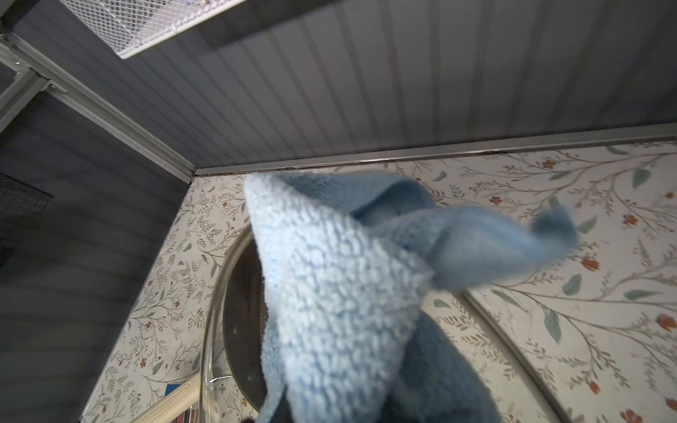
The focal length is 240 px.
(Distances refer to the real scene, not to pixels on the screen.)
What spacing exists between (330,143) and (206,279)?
41.0cm

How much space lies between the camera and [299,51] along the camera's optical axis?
1.178 feet

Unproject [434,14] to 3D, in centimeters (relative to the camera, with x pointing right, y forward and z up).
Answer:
(12.6, 28.0, 21.2)

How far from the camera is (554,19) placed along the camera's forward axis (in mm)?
259

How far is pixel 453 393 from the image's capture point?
6.6 cm

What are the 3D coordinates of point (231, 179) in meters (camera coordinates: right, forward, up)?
(-0.278, 0.680, 0.075)

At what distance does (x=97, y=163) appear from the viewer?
610 millimetres

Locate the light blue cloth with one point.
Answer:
(329, 293)

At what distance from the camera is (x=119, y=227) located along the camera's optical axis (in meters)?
0.650

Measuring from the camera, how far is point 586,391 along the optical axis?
0.261 m

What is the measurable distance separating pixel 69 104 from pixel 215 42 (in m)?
0.474

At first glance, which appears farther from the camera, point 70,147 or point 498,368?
point 70,147

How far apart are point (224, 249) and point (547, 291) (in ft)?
1.962

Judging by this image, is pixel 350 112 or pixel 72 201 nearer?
pixel 350 112

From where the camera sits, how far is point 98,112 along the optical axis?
0.592m

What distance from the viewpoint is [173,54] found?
1.373ft

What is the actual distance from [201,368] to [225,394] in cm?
44.5

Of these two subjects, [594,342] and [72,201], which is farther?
[72,201]
